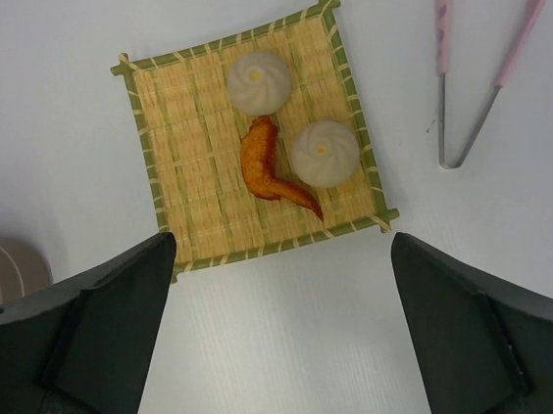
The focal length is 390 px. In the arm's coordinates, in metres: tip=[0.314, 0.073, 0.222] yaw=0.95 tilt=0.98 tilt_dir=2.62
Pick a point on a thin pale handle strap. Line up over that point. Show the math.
Thin pale handle strap: pixel (535, 3)
Going straight down, the gripper lands at: (319, 236)
Gap right in the image ≈ 0.197 m
Gap up in the image ≈ 0.205 m
Image right, in the arm's axes = (cos(yaw), sin(yaw)) = (cos(0.95), sin(0.95)) = (0.582, 0.813)
Image up, in the arm's axes = (-sin(yaw), cos(yaw)) = (-0.813, 0.582)
Move = gap right * image right + gap up * image up = 0.197 * (0.582, 0.813) + 0.205 * (-0.813, 0.582) = (-0.052, 0.279) m
New position = tip + move = (0.314, 0.073) + (-0.052, 0.279) = (0.262, 0.352) m
Length of the move = sqrt((-0.052)^2 + 0.279^2) = 0.284 m
Lined up already (within 0.02 m)? 0.284 >= 0.02, so no
